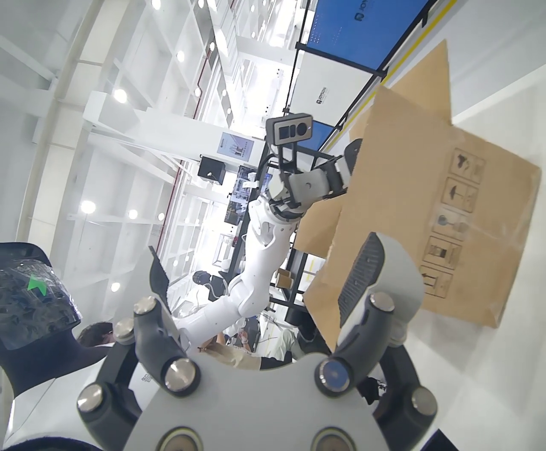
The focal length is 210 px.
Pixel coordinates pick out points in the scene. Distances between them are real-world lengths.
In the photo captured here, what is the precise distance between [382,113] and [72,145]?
13.284ft

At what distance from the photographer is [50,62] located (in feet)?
8.42

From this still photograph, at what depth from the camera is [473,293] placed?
0.26 m

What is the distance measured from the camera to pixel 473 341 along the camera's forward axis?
0.28m

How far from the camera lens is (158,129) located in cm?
368.7

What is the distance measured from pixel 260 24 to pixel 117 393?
6788 millimetres

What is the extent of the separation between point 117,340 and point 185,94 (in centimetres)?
579.6

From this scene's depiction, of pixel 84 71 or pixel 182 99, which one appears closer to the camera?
pixel 84 71

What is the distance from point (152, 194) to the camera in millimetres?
5082

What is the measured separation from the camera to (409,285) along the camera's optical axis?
0.07m

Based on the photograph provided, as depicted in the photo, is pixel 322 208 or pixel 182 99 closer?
pixel 322 208

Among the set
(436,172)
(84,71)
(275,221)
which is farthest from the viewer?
(84,71)

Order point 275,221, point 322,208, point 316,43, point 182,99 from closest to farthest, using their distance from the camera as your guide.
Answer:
point 275,221 < point 322,208 < point 316,43 < point 182,99

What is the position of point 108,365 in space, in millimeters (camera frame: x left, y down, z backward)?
(53, 49, -67)

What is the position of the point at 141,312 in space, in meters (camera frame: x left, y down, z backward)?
(0.045, 0.033, -0.073)

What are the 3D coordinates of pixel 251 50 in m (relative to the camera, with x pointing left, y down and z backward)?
(0.307, -3.833, -4.443)

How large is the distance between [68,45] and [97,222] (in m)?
2.89

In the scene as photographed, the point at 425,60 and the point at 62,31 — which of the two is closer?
the point at 425,60

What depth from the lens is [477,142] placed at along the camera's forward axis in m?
0.24

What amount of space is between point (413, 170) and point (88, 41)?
4871 millimetres

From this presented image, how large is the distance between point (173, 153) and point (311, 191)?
412.3cm

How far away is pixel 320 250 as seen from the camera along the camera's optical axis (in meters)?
0.56

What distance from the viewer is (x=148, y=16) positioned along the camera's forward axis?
11.080ft
